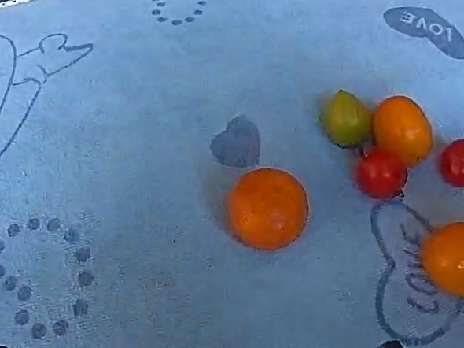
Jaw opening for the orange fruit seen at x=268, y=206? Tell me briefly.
Looks like 39 millimeters.
